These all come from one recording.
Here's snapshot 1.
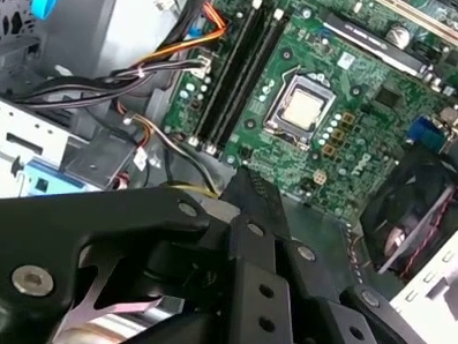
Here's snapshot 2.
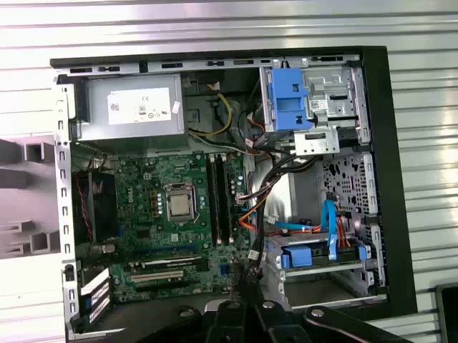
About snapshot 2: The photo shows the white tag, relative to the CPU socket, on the right.
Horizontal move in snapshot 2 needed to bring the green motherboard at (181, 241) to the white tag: right.
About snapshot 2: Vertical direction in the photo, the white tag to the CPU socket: up.
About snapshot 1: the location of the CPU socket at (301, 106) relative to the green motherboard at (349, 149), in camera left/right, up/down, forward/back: 2.1 inches to the left, 1.5 inches up and 0.9 inches back
